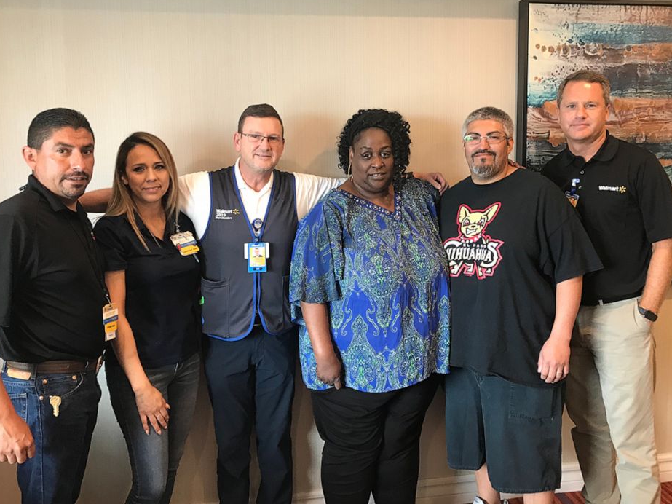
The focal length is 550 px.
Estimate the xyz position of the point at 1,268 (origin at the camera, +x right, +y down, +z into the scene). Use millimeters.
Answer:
(-887, 43, 1461)

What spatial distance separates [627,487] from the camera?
2.18 meters

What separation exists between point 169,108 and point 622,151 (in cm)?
184

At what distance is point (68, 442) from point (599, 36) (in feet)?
8.79

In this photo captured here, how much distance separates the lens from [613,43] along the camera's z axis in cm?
251

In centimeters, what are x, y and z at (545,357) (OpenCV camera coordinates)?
(74, 37, 194)

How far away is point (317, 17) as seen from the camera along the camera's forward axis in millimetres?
2381

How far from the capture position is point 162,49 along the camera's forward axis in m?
2.30

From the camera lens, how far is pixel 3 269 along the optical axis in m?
1.46

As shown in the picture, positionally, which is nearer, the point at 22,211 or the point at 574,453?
the point at 22,211

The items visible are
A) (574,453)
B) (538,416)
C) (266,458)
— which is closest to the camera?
(538,416)

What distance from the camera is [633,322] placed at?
6.85 ft

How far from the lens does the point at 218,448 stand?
7.58 ft

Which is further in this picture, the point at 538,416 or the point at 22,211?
the point at 538,416

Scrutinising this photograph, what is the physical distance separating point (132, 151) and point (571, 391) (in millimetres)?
2046

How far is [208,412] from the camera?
2488 millimetres

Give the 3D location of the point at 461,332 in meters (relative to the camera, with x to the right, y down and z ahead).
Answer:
(0.47, 0.30, 2.05)

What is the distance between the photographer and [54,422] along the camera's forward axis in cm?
163

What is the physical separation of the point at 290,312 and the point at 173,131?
36.7 inches

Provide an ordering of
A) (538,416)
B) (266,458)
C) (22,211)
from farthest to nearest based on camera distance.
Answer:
(266,458) > (538,416) > (22,211)

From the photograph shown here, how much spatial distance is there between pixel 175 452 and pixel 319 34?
1848 millimetres

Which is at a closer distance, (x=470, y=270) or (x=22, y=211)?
(x=22, y=211)

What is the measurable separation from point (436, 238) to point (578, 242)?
500mm
